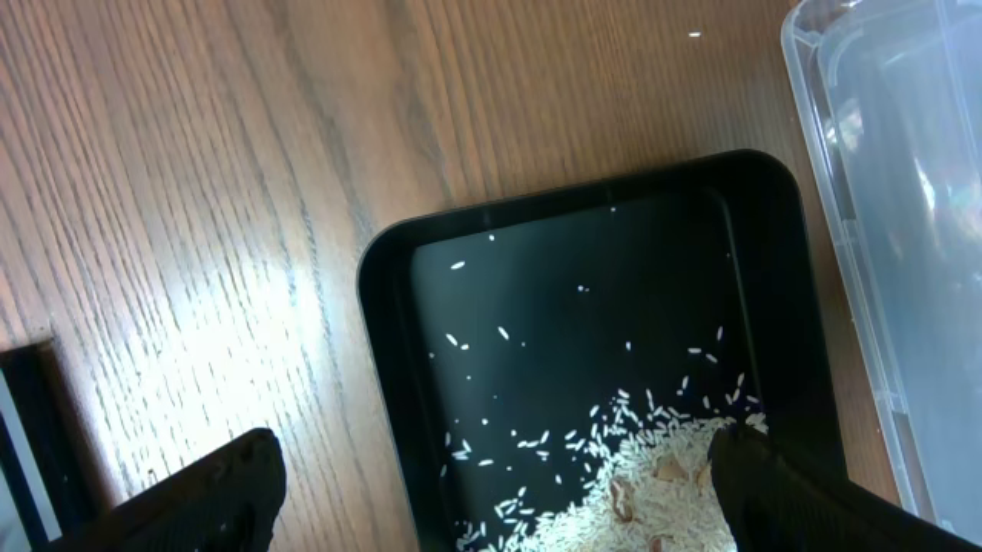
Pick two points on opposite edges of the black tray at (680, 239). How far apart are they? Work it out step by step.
Physical span: about 19.0 cm
Edges: (382, 388), (817, 309)
Span in the image = sqrt((817 - 382)^2 + (388 - 309)^2) = 442 px
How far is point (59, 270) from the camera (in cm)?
22.4
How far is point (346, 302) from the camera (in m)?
0.24
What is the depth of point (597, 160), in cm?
24.4
